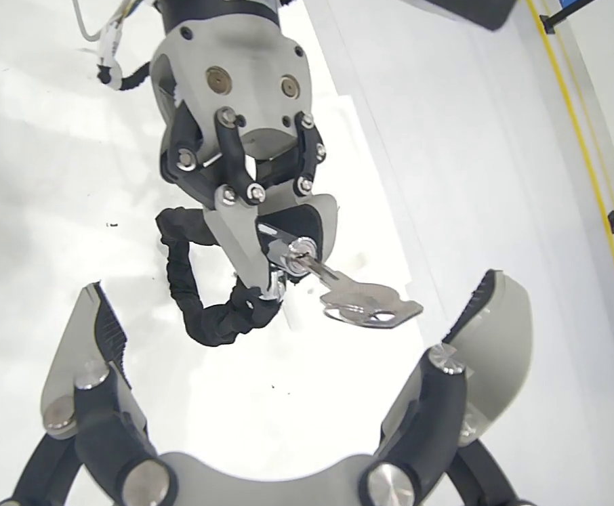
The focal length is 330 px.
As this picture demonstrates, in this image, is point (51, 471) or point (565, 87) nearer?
point (51, 471)

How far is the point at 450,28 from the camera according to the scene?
165.0 centimetres

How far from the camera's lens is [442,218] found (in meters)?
1.49

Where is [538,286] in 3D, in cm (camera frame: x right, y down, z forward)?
(125.2, 18.5, 178.8)

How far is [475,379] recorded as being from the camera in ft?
0.28

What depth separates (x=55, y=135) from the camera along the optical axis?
0.34 meters

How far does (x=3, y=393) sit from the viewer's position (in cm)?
29.2

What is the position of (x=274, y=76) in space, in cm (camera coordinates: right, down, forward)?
(-1.6, -8.5, 15.6)

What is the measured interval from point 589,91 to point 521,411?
209.3cm

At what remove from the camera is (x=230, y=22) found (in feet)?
0.46

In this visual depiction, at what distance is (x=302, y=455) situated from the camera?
1.446 ft

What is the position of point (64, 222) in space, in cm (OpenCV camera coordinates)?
(-27.3, -3.5, 33.8)

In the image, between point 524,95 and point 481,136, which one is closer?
point 481,136

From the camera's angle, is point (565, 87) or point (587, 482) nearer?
point (587, 482)

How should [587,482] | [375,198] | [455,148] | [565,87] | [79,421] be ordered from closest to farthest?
[79,421]
[375,198]
[455,148]
[587,482]
[565,87]

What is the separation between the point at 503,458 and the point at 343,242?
1672 millimetres

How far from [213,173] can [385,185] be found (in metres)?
1.28

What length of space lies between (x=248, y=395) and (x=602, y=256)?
2.75 meters

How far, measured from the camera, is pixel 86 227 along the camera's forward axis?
34.8 cm

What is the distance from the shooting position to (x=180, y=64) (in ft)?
0.42

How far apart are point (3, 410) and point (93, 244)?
7.67 inches

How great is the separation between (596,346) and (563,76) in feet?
5.74

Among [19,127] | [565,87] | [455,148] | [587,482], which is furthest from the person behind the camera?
[565,87]
